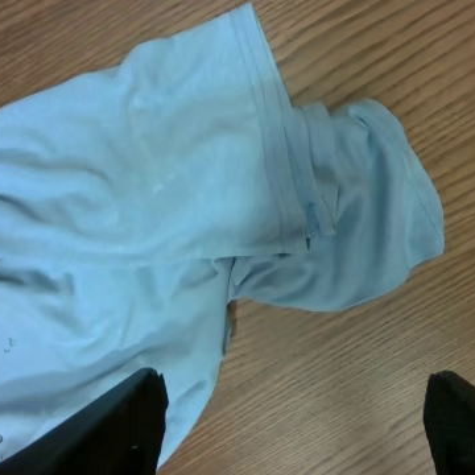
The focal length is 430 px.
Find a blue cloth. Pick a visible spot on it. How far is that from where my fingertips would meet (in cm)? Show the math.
Where the fingertips would meet: pixel (293, 393), depth: about 9.5 cm
Blue cloth: pixel (149, 197), depth: about 29.3 cm
Forward = object depth - fingertip depth = 29.3 - 9.5 = 19.8 cm
Right of the fingertips: about -9.9 cm
Down from the fingertips: about -6.1 cm
Straight-line distance = sqrt(forward^2 + right^2 + down^2) = sqrt(19.8^2 + (-9.9)^2 + (-6.1)^2) = 23.0 cm
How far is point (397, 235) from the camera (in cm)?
30.4
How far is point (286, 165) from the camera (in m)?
0.29
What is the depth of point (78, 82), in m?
0.28
